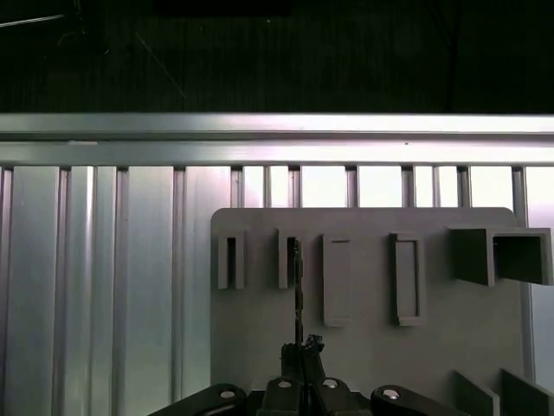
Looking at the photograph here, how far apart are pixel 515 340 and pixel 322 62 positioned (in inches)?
38.46

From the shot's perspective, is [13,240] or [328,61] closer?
[13,240]

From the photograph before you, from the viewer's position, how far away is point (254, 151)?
0.779 ft

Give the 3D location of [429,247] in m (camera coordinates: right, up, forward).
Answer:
(0.103, -0.024, 0.230)

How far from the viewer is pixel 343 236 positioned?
0.22 m

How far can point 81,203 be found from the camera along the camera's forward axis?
0.759ft

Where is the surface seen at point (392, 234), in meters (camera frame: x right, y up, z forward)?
(0.076, -0.015, 0.225)

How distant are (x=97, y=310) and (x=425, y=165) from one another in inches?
9.68

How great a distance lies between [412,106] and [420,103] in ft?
0.09

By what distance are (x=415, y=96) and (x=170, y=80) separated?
742 mm

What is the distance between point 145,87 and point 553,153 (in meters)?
1.03

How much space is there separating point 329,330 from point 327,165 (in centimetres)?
11.1

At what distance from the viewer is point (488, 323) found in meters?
0.23

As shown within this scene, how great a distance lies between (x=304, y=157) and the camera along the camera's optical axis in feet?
0.78

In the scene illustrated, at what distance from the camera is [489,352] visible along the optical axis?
0.23 metres

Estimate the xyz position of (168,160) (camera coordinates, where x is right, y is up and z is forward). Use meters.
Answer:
(-0.075, 0.035, 0.235)

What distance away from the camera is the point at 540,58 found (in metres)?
1.06

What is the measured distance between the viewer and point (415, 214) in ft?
0.76

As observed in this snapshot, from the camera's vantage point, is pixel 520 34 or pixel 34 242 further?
pixel 520 34

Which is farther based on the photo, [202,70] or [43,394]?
[202,70]

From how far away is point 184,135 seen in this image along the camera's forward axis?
237 mm
